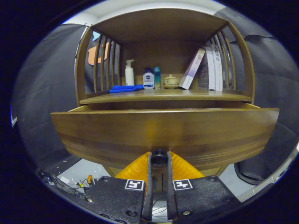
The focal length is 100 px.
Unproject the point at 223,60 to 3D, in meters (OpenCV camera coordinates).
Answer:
(0.304, -0.258, 0.275)

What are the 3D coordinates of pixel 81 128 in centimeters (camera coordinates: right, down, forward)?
(-12.8, 3.4, 15.0)

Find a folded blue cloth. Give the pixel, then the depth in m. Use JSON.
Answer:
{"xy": [126, 88], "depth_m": 0.442}

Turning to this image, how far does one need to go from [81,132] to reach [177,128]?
170mm

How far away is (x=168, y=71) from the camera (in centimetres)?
52.0

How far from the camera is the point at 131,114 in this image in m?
0.12

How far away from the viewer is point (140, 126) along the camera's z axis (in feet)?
0.41

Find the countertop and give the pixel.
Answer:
(164, 94)

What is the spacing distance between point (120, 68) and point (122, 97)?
1.332ft

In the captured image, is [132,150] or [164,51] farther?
[164,51]

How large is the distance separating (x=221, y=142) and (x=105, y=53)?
604mm

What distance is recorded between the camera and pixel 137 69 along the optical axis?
1.776 ft

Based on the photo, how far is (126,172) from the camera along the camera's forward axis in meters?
0.09

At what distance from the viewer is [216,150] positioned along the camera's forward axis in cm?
11.6

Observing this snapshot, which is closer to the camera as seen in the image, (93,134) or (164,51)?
(93,134)

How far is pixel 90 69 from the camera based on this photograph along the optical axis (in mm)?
867

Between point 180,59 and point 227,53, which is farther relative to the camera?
point 180,59

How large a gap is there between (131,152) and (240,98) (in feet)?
0.99

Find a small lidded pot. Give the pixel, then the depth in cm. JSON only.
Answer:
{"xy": [170, 81], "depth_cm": 46.2}

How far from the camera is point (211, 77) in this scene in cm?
34.1

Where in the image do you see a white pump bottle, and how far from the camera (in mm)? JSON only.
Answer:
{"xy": [129, 73], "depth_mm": 481}
